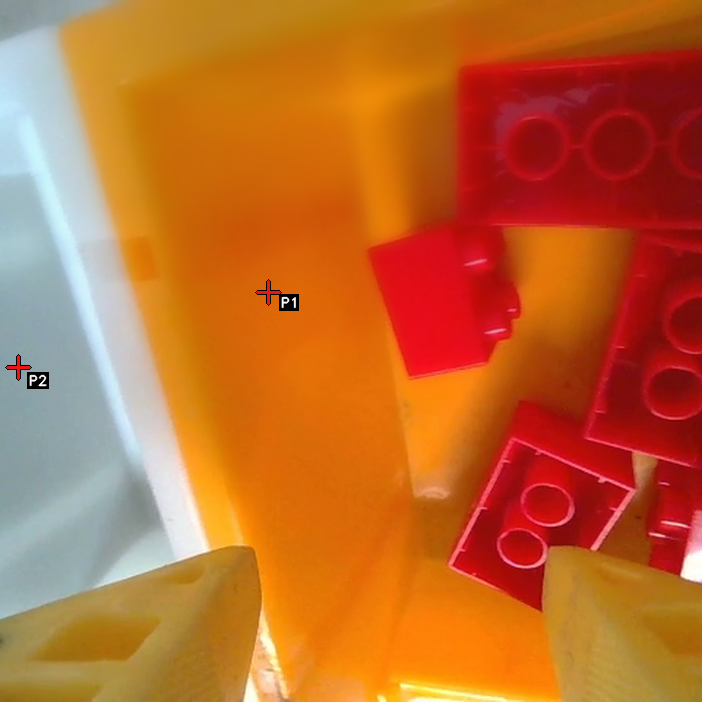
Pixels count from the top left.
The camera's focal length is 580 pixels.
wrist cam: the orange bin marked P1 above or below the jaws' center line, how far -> 0.04 m up
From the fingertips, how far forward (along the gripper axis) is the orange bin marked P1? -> 0.04 m
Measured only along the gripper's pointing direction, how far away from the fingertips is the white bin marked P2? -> 0.10 m
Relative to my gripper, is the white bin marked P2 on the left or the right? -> left
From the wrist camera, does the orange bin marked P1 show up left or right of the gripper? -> left
